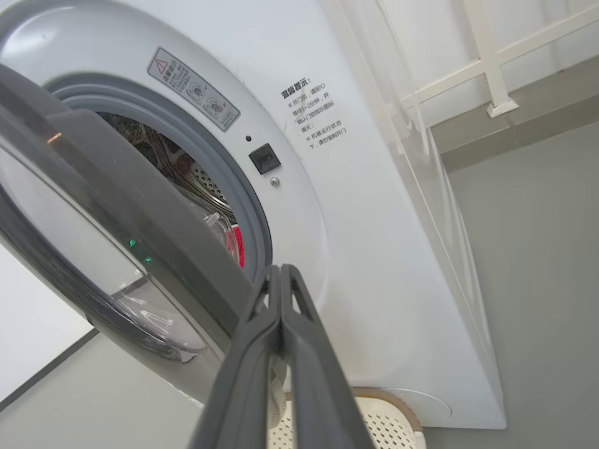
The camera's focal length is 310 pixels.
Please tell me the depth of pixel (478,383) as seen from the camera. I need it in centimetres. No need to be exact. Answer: Maybe 34 cm.
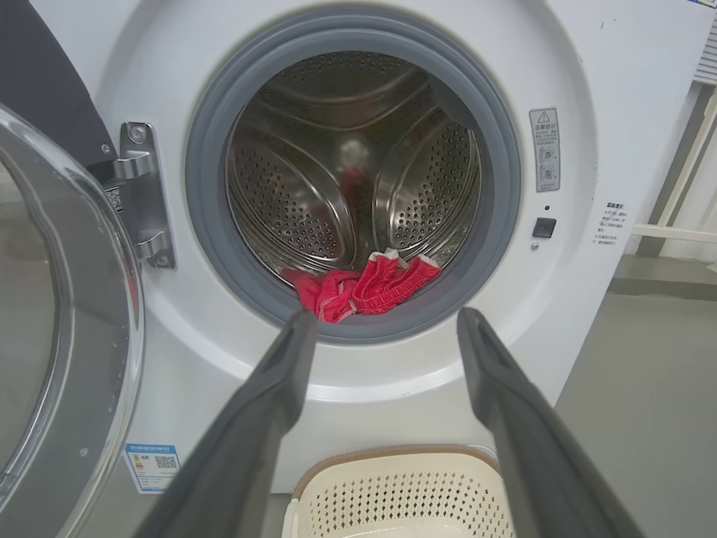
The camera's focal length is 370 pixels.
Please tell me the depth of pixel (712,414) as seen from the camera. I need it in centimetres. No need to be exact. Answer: Maybe 73 cm.
